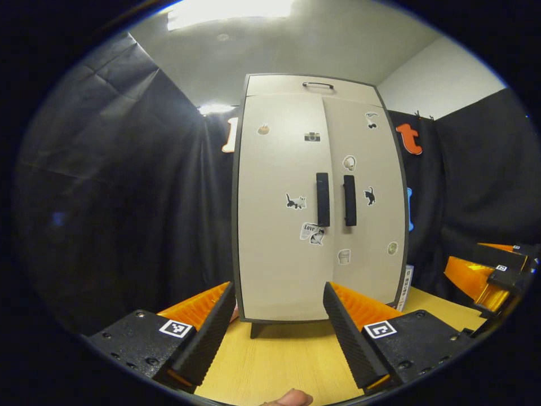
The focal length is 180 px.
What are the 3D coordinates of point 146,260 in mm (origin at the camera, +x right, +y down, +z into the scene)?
(-457, 236, 512)

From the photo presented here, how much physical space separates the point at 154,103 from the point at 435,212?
1.354 m

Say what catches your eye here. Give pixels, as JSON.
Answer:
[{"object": "cabinet", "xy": [281, 270]}]

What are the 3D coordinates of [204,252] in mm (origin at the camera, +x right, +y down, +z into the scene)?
(-330, 278, 817)

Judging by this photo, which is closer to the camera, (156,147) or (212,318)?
(212,318)

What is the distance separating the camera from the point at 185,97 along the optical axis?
2.511 feet

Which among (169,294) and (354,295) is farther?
(169,294)

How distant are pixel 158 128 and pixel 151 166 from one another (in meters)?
0.193

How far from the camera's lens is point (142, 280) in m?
0.461

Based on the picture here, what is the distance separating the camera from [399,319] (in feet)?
0.189

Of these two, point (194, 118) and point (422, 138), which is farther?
point (194, 118)

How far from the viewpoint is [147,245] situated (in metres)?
0.533

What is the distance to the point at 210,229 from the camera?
828mm

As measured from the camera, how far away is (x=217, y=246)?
836 millimetres

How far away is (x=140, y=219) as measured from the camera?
509 millimetres

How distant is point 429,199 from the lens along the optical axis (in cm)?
59.2

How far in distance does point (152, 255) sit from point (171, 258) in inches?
5.34

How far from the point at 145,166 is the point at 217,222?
452 millimetres
